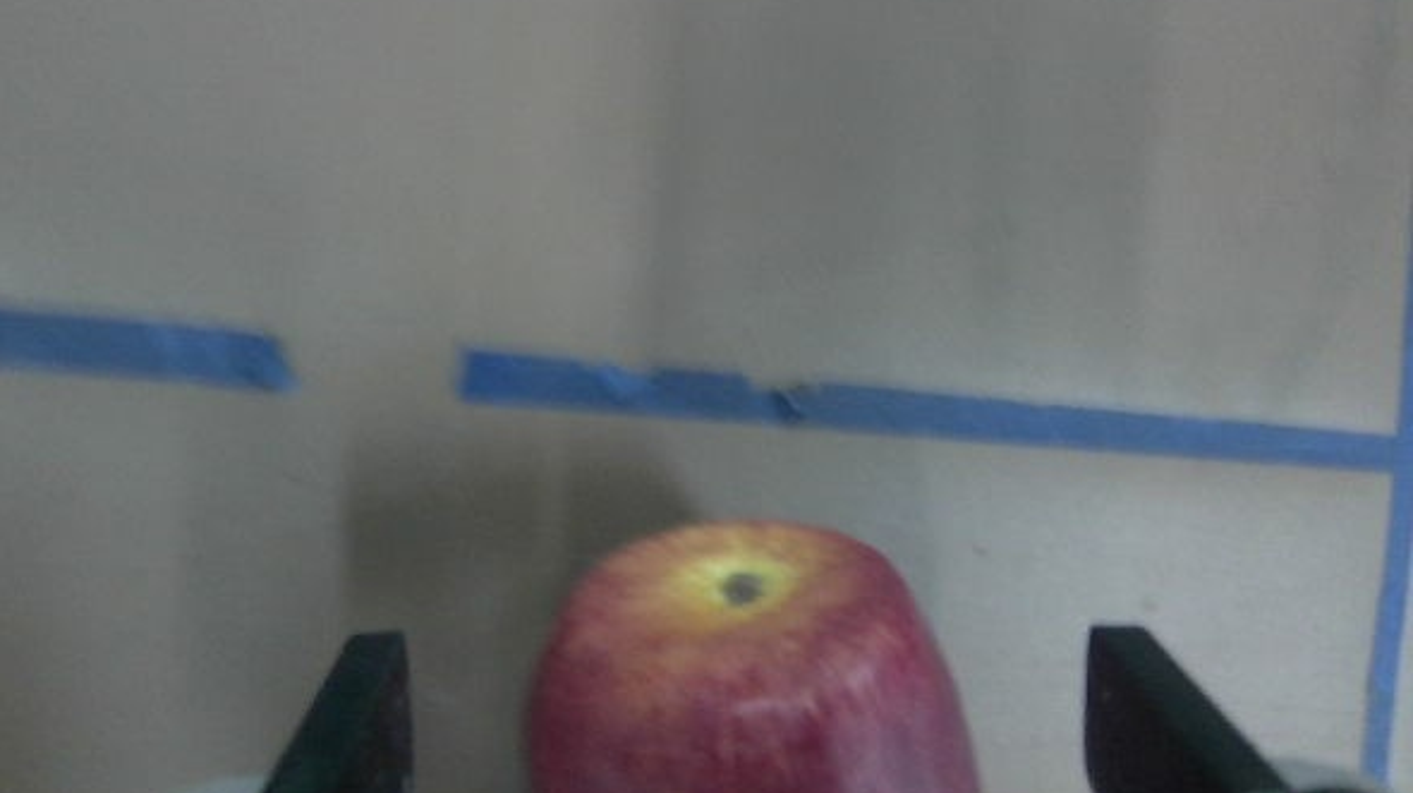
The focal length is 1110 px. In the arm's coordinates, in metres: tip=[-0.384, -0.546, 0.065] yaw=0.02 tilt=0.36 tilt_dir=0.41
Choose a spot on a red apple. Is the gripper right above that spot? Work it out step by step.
Red apple: pixel (738, 672)
Where the gripper would land: (601, 544)
Error right in the picture ≈ 0.010 m
Error up in the picture ≈ -0.012 m
Picture right, in the arm's axes = (cos(yaw), sin(yaw)) = (cos(0.02), sin(0.02)) = (1.000, 0.020)
Picture up, in the arm's axes = (-sin(yaw), cos(yaw)) = (-0.020, 1.000)
Move = error right × picture right + error up × picture up = 0.010 × (1.000, 0.020) + (-0.012) × (-0.020, 1.000) = (0.010, -0.012) m
New position = tip + move = (-0.384, -0.546) + (0.010, -0.012) = (-0.374, -0.558) m
Distance to move = √(0.010² + (-0.012)²) = 0.016 m
Lined up (within 0.02 m)? 0.016 < 0.02, so yes
